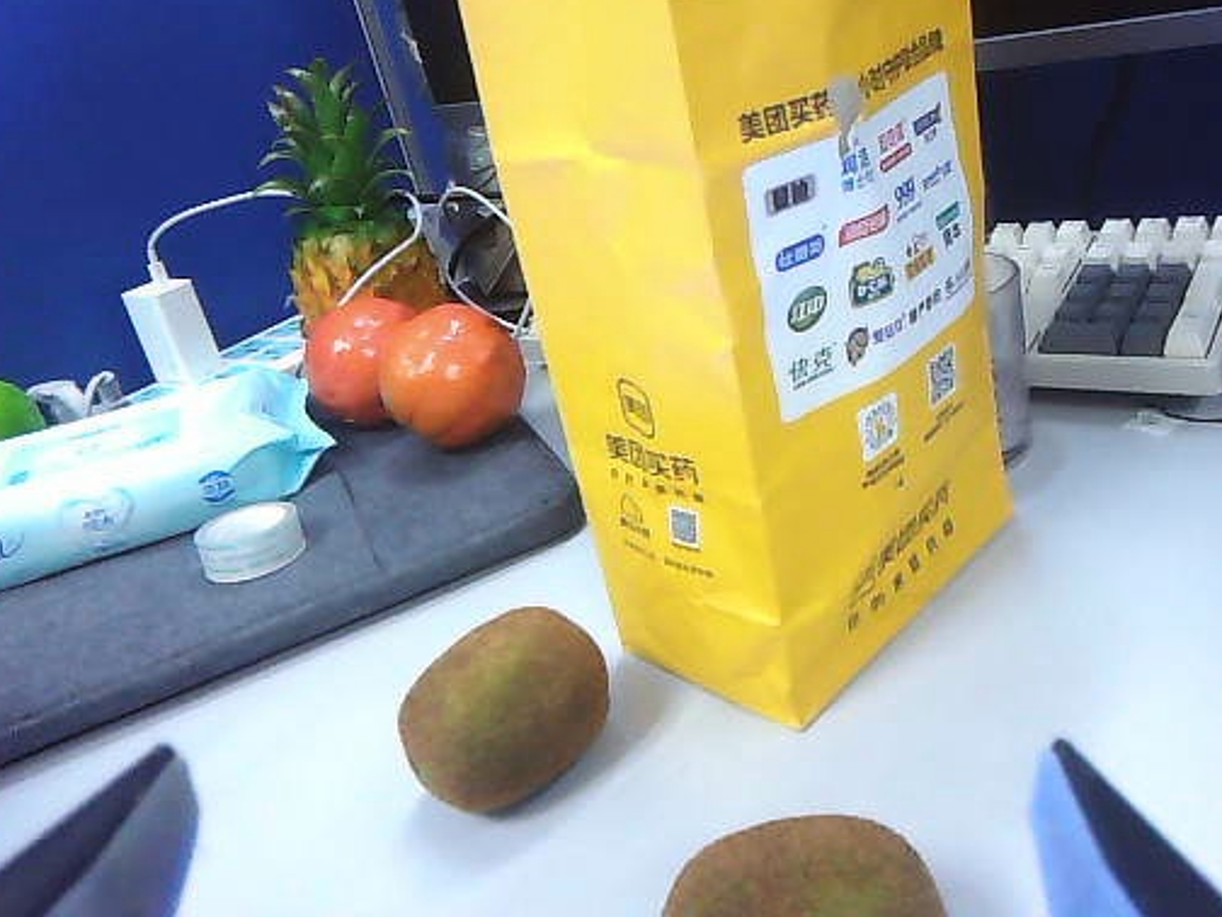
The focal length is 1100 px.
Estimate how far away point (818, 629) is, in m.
0.38
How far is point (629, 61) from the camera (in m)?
0.31
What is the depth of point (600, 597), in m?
0.49
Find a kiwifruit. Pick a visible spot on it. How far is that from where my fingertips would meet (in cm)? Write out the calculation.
Where the fingertips would meet: pixel (613, 760), depth ≈ 9.6 cm
Kiwifruit: pixel (806, 872), depth ≈ 26.6 cm
Ahead = object depth - fingertip depth = 26.6 - 9.6 = 17.0 cm
Right of the fingertips ≈ 3.0 cm
Down from the fingertips ≈ 9.3 cm
Straight-line distance = √(ahead² + right² + down²) = √(17.0² + 3.0² + 9.3²) = 19.6 cm
